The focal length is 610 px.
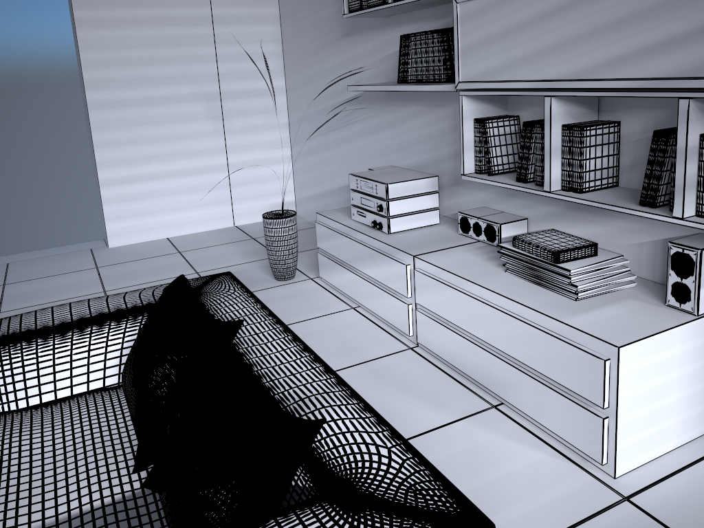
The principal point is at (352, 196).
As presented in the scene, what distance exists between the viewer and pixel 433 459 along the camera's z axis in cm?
206

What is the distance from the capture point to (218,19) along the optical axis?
16.8ft

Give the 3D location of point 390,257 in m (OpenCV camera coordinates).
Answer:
(0.19, 0.30, 2.97)

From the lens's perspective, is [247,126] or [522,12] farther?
[247,126]

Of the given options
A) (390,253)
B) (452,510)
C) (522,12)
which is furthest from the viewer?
(390,253)

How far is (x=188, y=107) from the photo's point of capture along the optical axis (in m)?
5.11

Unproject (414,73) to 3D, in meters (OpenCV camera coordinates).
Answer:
(0.33, -0.64, 3.18)

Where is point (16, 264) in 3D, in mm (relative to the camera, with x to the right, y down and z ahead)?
(-2604, 525, 4699)

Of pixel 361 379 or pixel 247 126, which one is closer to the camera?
pixel 361 379

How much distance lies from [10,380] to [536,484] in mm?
1714

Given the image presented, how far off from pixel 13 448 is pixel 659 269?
2250 mm

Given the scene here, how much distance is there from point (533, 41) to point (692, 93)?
0.66 meters

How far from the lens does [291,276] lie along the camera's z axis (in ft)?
12.9

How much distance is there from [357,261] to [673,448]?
5.69 feet

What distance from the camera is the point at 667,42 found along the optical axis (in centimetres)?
181

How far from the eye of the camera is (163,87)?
4996 mm

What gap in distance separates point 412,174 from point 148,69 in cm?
270

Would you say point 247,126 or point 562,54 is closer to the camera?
point 562,54

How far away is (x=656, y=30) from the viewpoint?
6.01 feet

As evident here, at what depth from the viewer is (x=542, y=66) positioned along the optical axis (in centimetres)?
227

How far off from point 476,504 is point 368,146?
273cm

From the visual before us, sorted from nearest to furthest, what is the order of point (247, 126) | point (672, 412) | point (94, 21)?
point (672, 412) → point (94, 21) → point (247, 126)

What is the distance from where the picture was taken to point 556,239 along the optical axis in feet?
7.86
